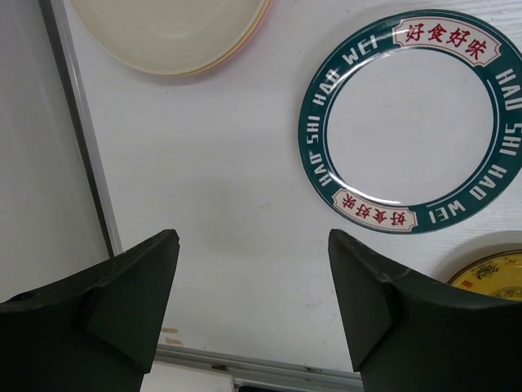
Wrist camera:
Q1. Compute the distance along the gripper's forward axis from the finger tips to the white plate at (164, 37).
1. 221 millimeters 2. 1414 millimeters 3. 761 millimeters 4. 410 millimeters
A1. 1.

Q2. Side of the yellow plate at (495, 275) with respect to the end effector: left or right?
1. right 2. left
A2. 1.

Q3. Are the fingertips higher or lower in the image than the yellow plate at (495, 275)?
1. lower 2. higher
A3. 2.

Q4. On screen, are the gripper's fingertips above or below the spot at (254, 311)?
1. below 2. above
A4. 2.

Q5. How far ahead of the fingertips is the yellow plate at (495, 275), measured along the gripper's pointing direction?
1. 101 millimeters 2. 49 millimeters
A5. 2.

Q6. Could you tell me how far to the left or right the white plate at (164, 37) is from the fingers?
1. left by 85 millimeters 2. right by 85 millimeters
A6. 1.

